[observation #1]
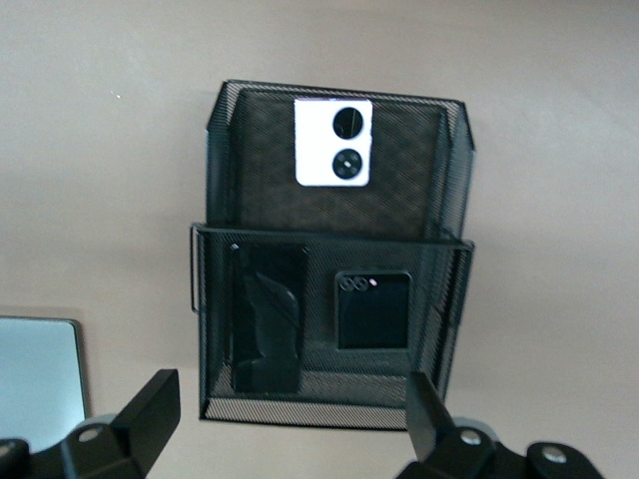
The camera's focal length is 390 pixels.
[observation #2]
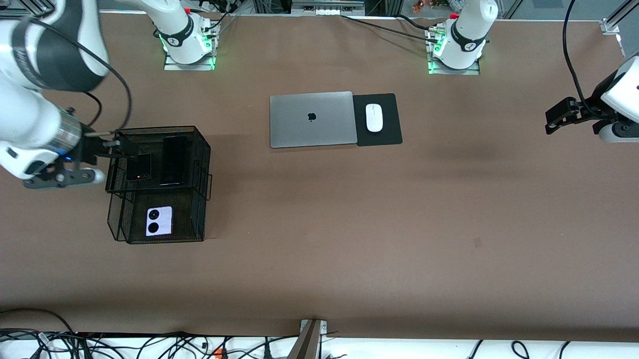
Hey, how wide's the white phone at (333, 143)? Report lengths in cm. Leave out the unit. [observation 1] 7.7
